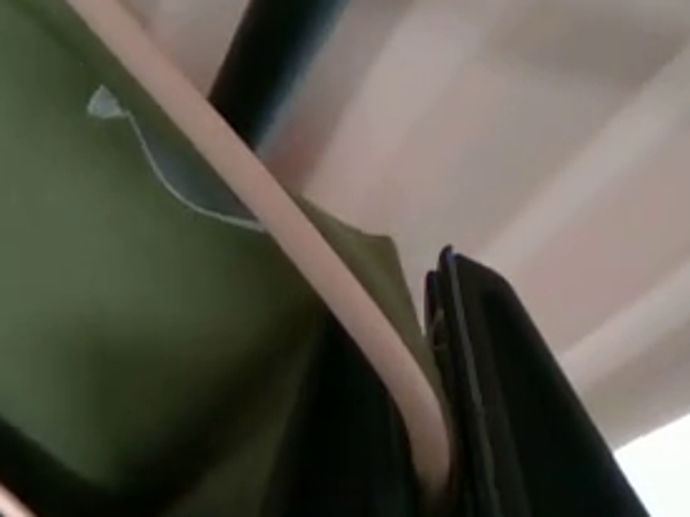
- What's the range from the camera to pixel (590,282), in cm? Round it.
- 77 cm
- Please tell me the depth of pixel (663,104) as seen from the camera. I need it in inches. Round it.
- 23 in
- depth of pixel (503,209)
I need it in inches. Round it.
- 27 in
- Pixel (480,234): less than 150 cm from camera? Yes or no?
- yes
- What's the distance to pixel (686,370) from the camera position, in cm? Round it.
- 84 cm
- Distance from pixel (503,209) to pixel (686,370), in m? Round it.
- 0.32 m
